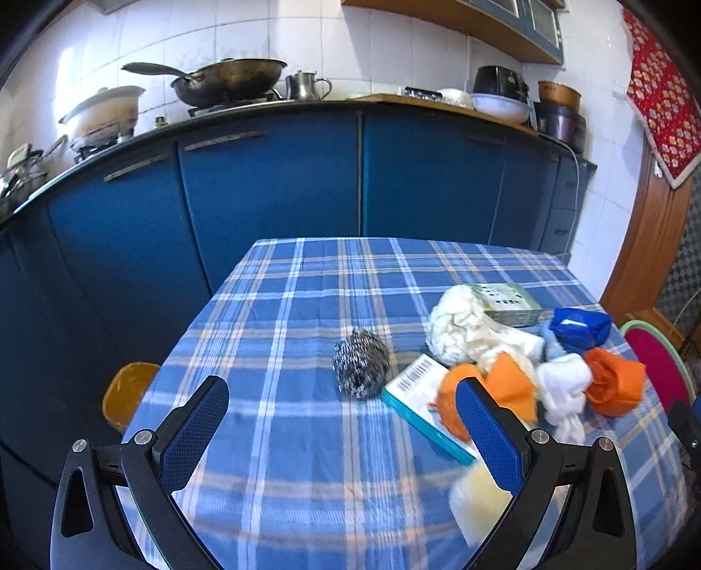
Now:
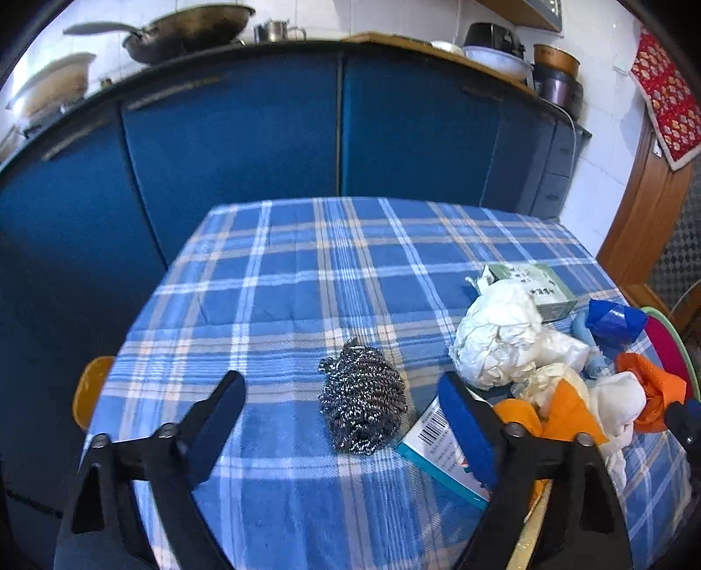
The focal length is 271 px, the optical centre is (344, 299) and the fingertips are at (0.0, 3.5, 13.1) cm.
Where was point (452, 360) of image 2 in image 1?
[428, 346]
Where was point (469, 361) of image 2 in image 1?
[436, 341]
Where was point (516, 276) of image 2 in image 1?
[486, 292]
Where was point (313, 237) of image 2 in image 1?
[336, 266]
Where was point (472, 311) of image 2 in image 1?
[436, 307]
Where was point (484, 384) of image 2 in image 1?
[449, 360]
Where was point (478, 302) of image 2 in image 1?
[440, 301]
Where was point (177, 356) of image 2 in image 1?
[232, 339]
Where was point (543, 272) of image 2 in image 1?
[513, 289]
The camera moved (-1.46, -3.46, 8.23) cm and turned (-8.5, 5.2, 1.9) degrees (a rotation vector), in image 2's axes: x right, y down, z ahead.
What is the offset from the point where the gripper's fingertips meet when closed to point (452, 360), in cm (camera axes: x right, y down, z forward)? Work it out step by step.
Same point in image 1: (428, 346)
Lens distortion: small
With the camera's turn undone = (428, 346) rotated by (8.5, -5.2, -1.9) degrees = (402, 302)
Disparity in y = 302 - 360 = -58 px
Pixels from centre = 302 - 299 = 3 px
Depth = (focal length * move down - pixels from centre * move ahead) / disparity = (271 * (-3.46) - 3 * 8.23) / (-58) = (-937.66 - 24.69) / (-58) = -962.35 / (-58) = 16.6 cm
Right of the camera ~ 7.1 cm
Down from the camera ~ 4.0 cm
Offset = (right, down, depth) - fingertips = (7.1, 4.0, 16.6) - (0.0, 3.5, 13.1) = (7.1, 0.5, 3.5) cm
Is that point where the fingertips would close? no
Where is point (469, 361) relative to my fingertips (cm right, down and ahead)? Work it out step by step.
Same point in image 1: (436, 341)
Lens distortion: small
With the camera's turn undone = (436, 341) rotated by (8.5, -5.2, -1.9) degrees = (409, 297)
Disparity in y = 297 - 361 = -64 px
Pixels from centre = 297 - 299 = -2 px
Depth = (focal length * move down - pixels from centre * move ahead) / disparity = (271 * (-3.46) - (-2) * 8.23) / (-64) = (-937.66 - (-16.46)) / (-64) = -921.2 / (-64) = 14.4 cm
Right of the camera ~ 7.3 cm
Down from the camera ~ 3.6 cm
Offset = (right, down, depth) - fingertips = (7.3, 3.6, 14.4) - (0.0, 3.5, 13.1) = (7.3, 0.1, 1.3) cm
Is that point where the fingertips would close? no
